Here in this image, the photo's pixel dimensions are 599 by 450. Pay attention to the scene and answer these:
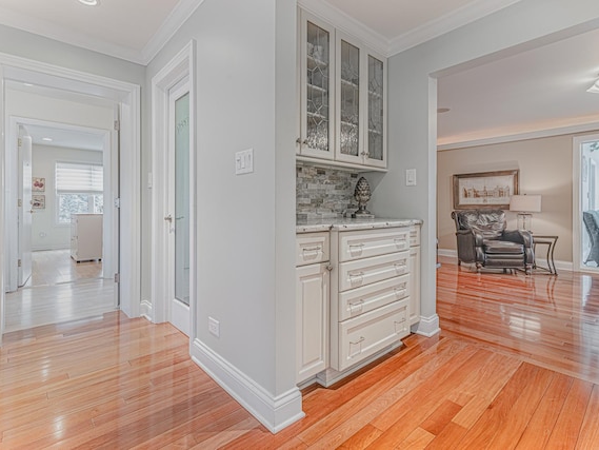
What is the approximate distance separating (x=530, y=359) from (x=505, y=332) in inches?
19.5

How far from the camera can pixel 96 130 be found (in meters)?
4.55

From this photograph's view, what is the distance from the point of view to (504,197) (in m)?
5.95

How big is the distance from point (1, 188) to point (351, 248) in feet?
8.23

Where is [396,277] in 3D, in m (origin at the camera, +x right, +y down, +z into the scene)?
(0.64, 0.35, 2.17)

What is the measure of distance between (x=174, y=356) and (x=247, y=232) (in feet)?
3.80

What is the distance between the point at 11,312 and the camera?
3.06m

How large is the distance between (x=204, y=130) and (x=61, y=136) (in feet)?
20.7

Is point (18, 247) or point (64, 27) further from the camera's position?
point (18, 247)

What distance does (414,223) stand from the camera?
244cm

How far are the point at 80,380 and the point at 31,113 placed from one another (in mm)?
3767

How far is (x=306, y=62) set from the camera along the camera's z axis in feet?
7.08

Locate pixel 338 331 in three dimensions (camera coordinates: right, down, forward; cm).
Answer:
(21, 58, 178)

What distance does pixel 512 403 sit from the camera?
5.46 ft

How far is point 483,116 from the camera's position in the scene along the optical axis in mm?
4951

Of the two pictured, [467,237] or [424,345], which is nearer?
[424,345]

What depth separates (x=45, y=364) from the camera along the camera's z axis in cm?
207

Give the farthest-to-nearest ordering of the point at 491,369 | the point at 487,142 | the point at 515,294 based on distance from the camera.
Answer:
the point at 487,142 > the point at 515,294 > the point at 491,369

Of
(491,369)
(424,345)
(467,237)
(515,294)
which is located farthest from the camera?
(467,237)

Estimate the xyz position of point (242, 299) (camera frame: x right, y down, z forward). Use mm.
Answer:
(-293, 385, 1683)

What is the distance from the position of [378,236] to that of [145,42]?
2.44m

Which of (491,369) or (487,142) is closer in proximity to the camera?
(491,369)

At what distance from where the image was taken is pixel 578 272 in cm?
515
